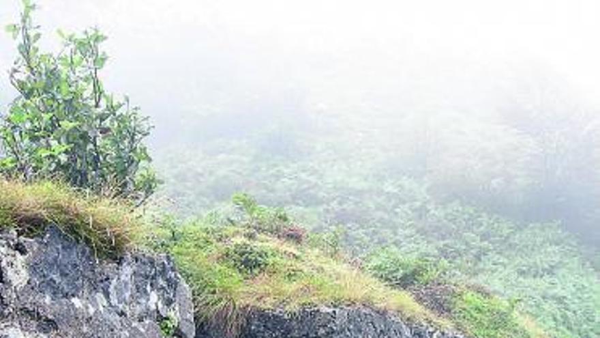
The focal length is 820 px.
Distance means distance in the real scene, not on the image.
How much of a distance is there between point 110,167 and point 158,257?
49.5 inches

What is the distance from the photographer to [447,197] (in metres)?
26.1

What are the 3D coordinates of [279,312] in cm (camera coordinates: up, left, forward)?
(-146, 21, 834)

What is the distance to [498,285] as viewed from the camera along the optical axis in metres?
19.2

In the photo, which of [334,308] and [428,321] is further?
[428,321]

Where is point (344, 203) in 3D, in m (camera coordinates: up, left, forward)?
(-1.03, -1.35, 24.70)

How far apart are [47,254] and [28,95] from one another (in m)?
2.44

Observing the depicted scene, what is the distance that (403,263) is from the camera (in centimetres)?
1248

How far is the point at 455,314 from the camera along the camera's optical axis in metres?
11.6

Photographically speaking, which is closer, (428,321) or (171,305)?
(171,305)

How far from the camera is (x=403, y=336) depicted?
936 cm

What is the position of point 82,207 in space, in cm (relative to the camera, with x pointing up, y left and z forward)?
(-27, 151, 565)

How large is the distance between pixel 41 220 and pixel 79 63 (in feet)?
8.01

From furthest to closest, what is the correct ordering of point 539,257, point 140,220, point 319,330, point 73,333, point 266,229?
1. point 539,257
2. point 266,229
3. point 319,330
4. point 140,220
5. point 73,333

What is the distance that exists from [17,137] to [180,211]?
1566cm

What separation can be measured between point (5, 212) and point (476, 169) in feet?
78.2

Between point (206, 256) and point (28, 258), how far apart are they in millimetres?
4250

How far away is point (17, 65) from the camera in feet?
24.3

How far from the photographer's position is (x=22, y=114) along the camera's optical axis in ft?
22.4

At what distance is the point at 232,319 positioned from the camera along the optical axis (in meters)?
8.17

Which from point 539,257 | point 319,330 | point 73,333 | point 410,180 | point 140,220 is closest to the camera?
point 73,333

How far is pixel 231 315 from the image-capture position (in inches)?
323
